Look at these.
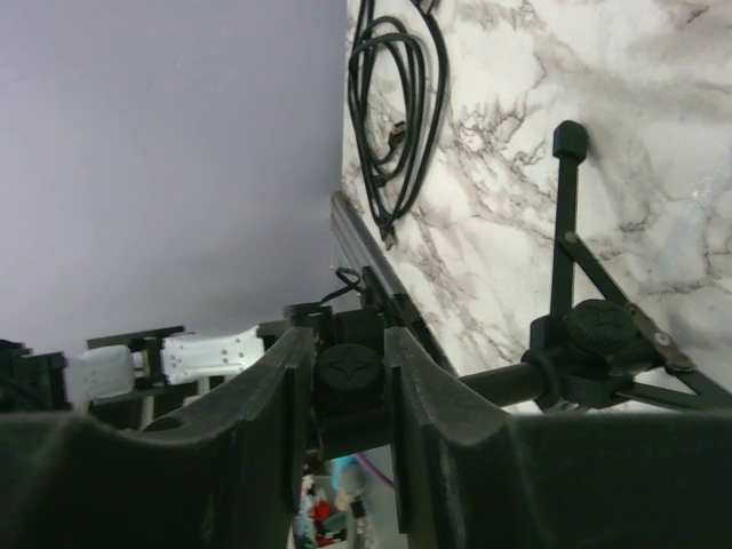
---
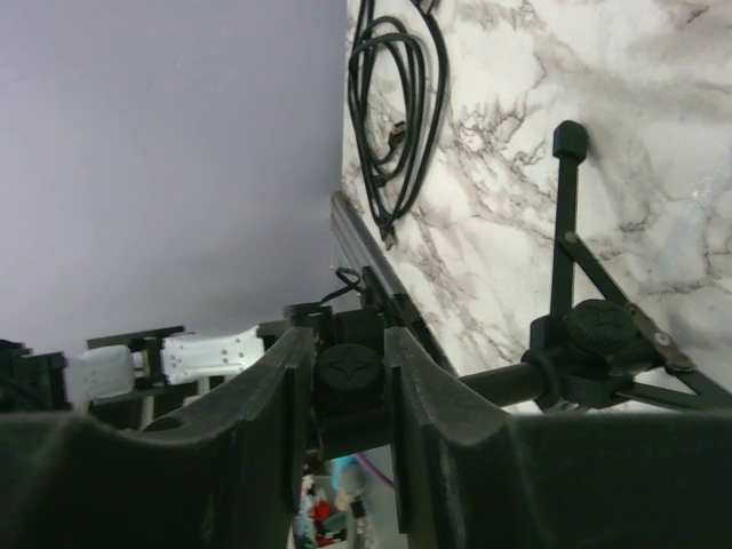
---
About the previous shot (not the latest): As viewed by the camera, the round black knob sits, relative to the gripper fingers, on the right.
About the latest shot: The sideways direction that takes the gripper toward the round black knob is right.
